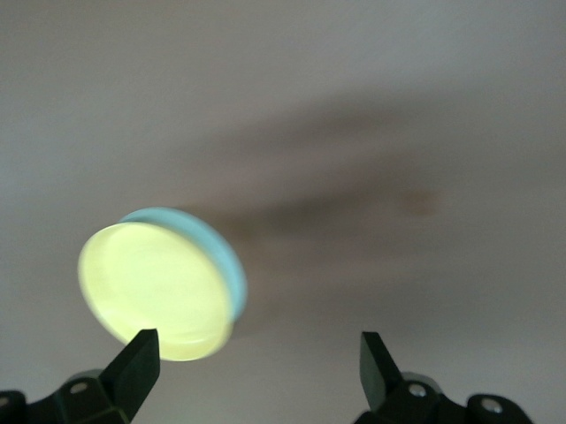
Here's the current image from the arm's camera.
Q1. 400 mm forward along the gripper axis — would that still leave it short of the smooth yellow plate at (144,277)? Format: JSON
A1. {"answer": false}

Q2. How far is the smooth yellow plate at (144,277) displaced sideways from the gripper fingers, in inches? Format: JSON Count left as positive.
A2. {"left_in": 5.9}

